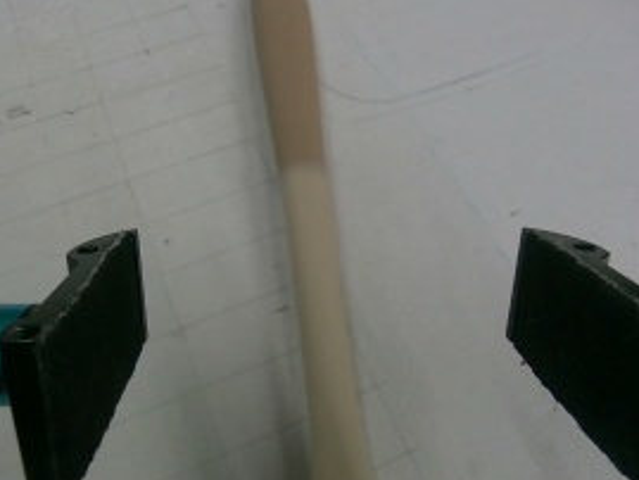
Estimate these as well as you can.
The distance from the camera to the spatula seen at column 309, row 196 comes out to 177 mm.
The picture puts pixel column 51, row 357 at a depth of 64 mm.
The distance separating pixel column 279, row 226 and the spatula seen at column 309, row 196 is roughly 15 mm.
The depth of pixel column 3, row 226 is 165 mm.
The depth of pixel column 538, row 436 is 151 mm.
Looking through the camera, pixel column 260, row 310 is about 160 mm away.
Straight-line distance, pixel column 443, row 367 to pixel column 51, row 357: 119 mm.
From the viewpoint of this photo, pixel column 29, row 100 is 189 mm away.
